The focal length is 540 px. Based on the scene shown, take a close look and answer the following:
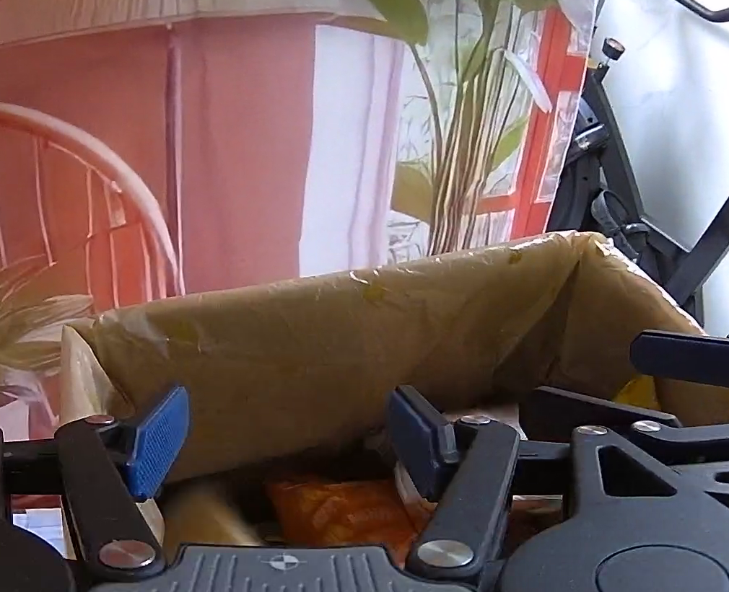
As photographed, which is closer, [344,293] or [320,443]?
[344,293]

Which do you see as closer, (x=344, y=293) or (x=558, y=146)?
(x=344, y=293)

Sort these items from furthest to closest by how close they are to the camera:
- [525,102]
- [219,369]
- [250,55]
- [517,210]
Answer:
[517,210] > [525,102] > [250,55] > [219,369]

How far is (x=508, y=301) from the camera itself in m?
0.303

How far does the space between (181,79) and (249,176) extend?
3.77 inches

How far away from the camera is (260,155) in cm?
37.7

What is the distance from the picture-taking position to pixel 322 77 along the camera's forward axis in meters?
0.372

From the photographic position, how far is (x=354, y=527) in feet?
0.824

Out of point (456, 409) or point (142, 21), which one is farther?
point (456, 409)

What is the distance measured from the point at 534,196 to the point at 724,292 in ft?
2.203

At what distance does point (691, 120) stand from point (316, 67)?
123.3 centimetres

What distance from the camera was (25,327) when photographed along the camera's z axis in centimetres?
32.6

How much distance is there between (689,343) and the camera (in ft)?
0.626

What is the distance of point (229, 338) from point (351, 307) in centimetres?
6.0

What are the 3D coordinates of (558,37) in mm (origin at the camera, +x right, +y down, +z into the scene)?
(224, -279, 517)

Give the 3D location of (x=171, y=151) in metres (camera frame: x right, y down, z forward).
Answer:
(-0.127, -0.096, 0.331)

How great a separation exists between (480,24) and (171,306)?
1.244 feet

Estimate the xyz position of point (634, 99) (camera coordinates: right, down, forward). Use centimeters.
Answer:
(79.0, -53.6, 131.8)

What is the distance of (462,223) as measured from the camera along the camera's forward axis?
1.846ft

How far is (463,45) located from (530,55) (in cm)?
11.1

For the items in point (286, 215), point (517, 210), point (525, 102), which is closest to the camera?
point (286, 215)

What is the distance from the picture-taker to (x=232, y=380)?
0.809ft

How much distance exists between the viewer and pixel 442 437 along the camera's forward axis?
0.105 metres
